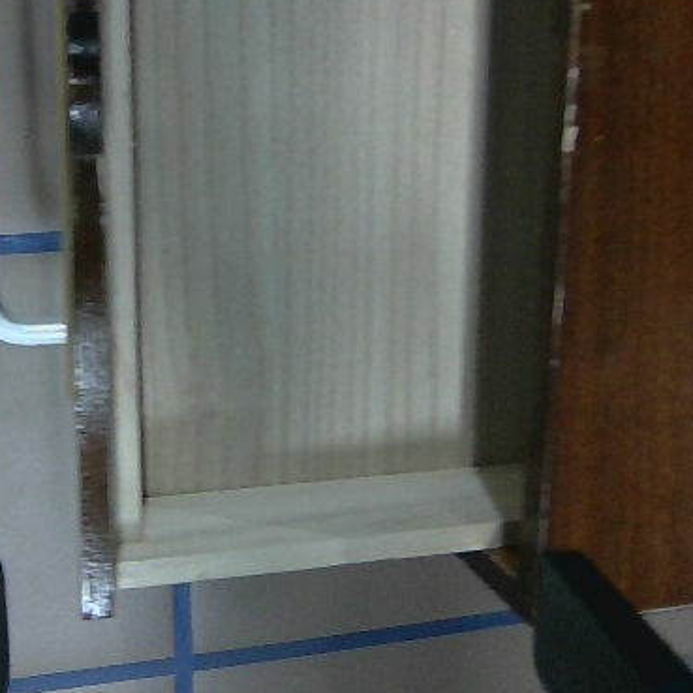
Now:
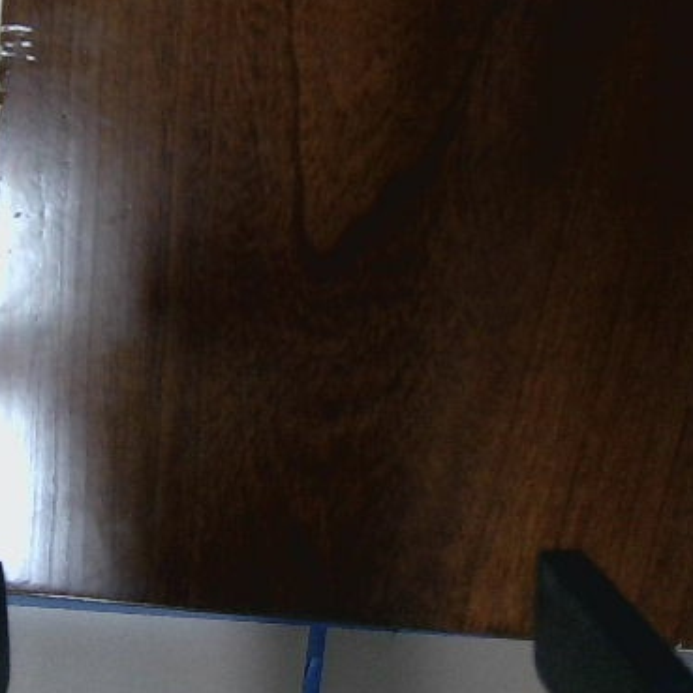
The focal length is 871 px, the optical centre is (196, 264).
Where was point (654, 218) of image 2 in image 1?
out of view
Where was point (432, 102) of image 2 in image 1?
out of view
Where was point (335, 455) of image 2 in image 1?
out of view
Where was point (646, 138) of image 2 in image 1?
out of view
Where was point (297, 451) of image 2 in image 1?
out of view
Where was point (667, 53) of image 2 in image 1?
out of view
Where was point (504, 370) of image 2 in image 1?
out of view
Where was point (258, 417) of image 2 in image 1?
out of view
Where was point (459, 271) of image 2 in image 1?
out of view
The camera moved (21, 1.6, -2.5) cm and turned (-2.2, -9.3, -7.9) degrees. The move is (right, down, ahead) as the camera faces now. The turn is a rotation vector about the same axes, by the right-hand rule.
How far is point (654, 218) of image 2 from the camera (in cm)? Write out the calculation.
Match in image 1: out of view, so can't triangulate
Depth by eye: about 26.1 cm
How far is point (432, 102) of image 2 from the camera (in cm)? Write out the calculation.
Match in image 1: out of view, so can't triangulate
Depth by eye: about 25.5 cm
